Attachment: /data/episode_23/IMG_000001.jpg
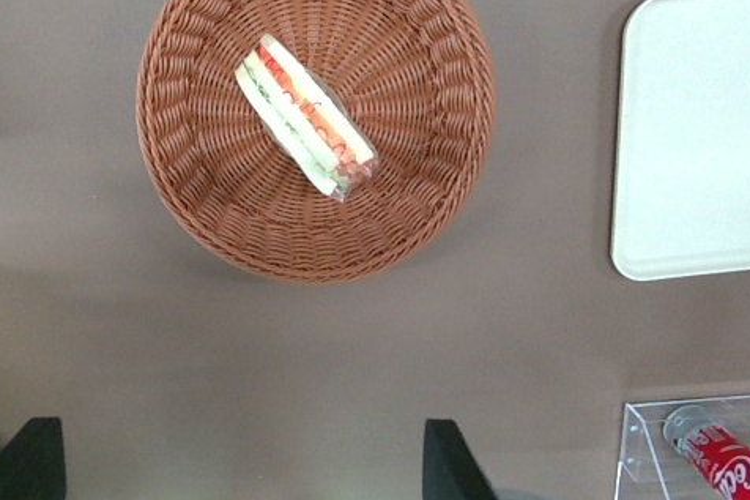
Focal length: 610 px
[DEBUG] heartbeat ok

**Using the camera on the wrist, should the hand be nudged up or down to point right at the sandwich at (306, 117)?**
up

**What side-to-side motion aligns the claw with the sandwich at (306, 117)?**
0.9 inches to the right

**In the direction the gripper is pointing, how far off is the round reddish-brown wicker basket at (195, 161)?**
15.9 inches

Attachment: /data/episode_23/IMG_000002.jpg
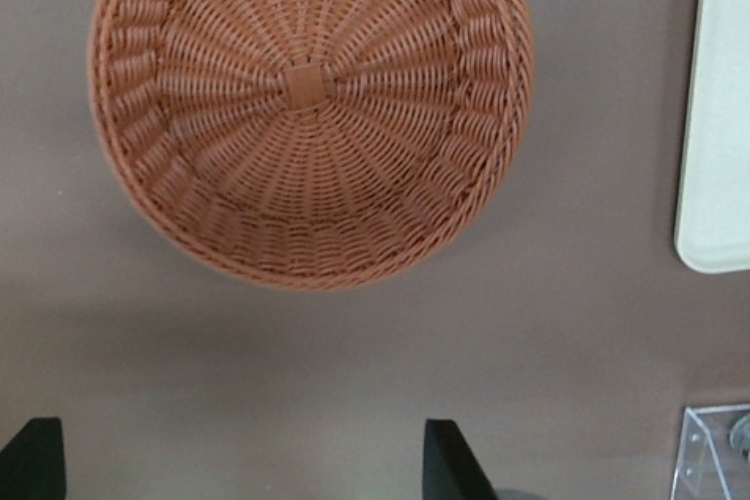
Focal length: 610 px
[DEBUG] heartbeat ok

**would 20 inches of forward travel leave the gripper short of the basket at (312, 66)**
no

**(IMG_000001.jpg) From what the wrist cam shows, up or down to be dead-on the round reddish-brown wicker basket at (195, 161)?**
up

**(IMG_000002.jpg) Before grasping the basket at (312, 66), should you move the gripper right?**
yes

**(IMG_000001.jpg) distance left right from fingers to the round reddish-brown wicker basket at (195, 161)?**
2.9 inches to the left

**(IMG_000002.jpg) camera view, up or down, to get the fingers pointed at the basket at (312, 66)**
up

